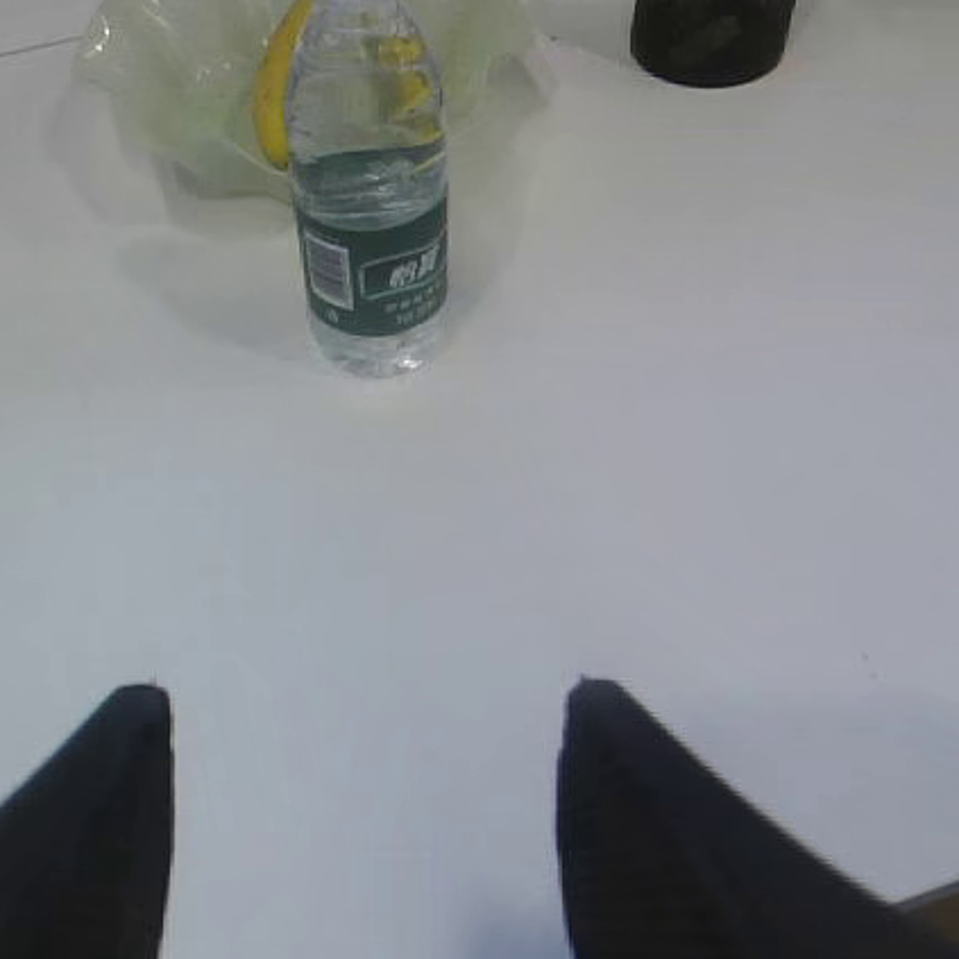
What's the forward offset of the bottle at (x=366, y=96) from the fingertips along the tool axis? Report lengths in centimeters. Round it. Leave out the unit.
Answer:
30
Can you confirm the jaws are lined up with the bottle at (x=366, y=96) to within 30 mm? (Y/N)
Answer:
N
